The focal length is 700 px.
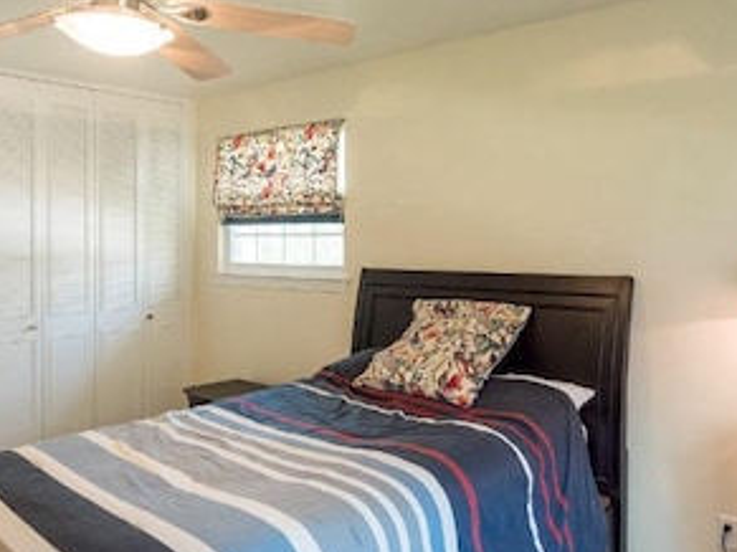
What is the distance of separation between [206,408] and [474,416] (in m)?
1.00

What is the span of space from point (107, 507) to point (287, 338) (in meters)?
2.35

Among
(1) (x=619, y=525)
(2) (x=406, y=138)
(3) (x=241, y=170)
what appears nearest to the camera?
(1) (x=619, y=525)

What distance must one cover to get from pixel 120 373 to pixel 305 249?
1383 mm

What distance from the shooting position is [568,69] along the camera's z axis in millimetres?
2823

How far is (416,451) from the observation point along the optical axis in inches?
81.4

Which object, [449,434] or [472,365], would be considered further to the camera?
[472,365]

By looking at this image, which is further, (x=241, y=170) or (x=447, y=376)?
(x=241, y=170)

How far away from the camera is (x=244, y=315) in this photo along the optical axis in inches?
174

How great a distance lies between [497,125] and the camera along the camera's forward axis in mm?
3077

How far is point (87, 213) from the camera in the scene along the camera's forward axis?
427 cm

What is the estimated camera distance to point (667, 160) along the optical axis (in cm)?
255

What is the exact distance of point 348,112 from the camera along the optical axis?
12.3ft

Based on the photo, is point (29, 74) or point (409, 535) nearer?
point (409, 535)

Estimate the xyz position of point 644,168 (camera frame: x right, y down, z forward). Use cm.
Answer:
(107, -42, 261)

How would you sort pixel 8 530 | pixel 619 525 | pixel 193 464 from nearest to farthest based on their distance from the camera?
pixel 8 530, pixel 193 464, pixel 619 525

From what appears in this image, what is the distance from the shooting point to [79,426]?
432 cm

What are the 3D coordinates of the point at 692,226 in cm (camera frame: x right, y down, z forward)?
(121, -18, 249)

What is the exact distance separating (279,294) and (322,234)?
47 centimetres

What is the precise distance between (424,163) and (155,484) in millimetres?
1990

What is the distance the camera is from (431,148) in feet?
11.0

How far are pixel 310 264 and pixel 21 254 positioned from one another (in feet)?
5.05

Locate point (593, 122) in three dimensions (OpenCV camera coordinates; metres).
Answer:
(0.92, -0.62, 2.75)
